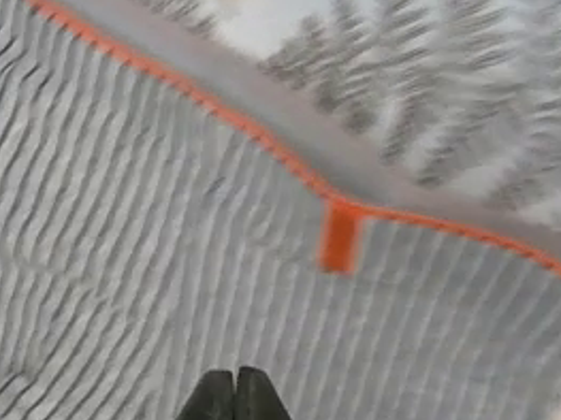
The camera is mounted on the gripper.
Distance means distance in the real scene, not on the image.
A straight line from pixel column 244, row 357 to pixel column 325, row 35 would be 4.2in long.
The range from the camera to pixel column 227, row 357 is 11.0in.
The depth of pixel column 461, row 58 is 9.7in.
